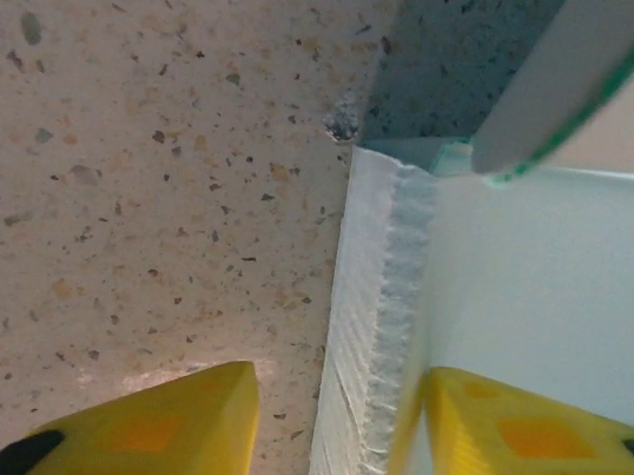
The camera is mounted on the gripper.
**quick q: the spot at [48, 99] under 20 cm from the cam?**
Yes

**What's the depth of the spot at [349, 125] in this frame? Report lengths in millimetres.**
105

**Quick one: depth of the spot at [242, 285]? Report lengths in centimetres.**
11.0

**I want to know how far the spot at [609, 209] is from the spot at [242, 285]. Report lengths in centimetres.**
9.8

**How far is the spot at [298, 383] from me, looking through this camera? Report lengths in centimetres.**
12.0

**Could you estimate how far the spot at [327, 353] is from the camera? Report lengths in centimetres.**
11.7

